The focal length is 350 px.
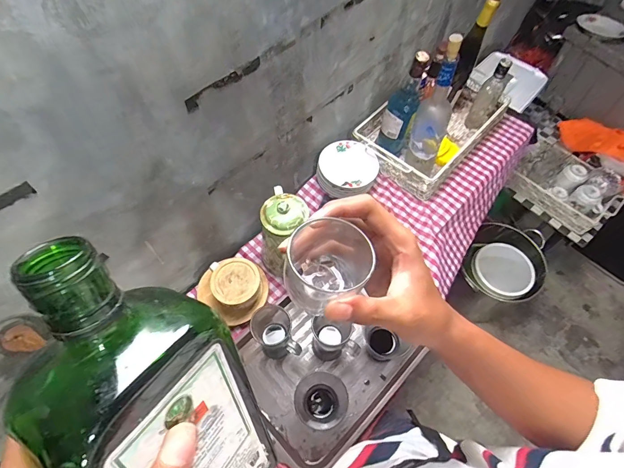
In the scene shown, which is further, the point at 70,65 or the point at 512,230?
the point at 512,230

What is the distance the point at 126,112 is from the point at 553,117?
1701 millimetres

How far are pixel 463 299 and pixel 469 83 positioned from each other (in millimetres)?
925

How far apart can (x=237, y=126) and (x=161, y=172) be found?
0.158 metres

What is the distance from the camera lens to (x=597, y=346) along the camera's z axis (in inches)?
58.89

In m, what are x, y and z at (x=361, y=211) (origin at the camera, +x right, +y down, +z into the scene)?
(0.035, -0.016, 0.247)

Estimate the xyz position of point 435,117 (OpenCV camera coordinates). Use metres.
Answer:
(0.267, -0.254, 0.755)

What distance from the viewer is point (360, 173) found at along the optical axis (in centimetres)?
87.6

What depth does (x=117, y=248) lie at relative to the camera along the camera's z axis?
57.7cm

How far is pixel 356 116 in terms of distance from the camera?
0.949 meters

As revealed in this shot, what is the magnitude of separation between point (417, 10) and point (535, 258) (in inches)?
41.76

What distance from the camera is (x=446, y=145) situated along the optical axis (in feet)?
3.032

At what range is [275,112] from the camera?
684mm

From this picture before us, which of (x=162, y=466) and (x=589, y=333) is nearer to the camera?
(x=162, y=466)

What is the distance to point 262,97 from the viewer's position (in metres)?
0.632

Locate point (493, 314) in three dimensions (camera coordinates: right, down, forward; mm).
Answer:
(801, 356, 1538)

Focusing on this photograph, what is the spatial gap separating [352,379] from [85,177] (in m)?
0.594

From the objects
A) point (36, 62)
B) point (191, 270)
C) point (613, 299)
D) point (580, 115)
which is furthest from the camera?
point (613, 299)

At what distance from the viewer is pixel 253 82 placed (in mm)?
591

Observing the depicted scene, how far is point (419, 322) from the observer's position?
0.242 meters

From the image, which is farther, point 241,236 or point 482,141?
point 482,141

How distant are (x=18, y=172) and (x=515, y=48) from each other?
2.008 m

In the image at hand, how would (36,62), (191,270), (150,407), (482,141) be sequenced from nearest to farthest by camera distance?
(150,407) < (36,62) < (191,270) < (482,141)
